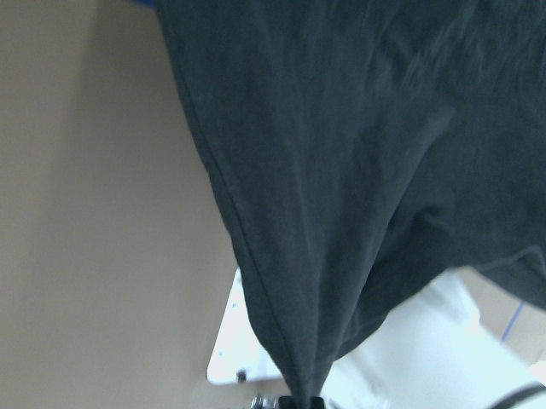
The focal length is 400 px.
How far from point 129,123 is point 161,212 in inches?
3.14

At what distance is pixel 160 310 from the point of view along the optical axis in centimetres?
38.1

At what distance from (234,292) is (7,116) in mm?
243

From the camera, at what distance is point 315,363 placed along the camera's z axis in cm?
18.5

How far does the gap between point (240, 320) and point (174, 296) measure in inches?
3.07

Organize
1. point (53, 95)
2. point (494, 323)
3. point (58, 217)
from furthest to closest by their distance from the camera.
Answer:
point (494, 323)
point (58, 217)
point (53, 95)

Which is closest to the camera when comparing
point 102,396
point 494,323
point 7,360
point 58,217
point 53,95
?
point 53,95

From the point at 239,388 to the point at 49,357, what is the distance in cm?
20.8

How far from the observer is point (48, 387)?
0.370 meters

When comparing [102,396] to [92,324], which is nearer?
[92,324]

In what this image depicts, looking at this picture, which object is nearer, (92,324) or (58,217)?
(58,217)

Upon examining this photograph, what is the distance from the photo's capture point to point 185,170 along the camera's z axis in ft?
1.090

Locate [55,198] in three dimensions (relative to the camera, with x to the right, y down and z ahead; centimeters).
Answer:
(-16.7, -0.7, 30.3)

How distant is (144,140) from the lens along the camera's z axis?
0.309 metres

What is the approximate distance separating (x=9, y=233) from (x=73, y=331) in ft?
0.358

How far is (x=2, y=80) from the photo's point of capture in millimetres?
260

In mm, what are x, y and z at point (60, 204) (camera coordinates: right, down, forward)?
(-164, -2, 306)

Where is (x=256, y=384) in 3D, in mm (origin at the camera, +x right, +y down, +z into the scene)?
(-20, 211, 469)

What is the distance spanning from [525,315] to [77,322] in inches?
25.66

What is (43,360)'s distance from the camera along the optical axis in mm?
357

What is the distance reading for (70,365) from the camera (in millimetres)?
369

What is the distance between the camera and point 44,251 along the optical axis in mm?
317
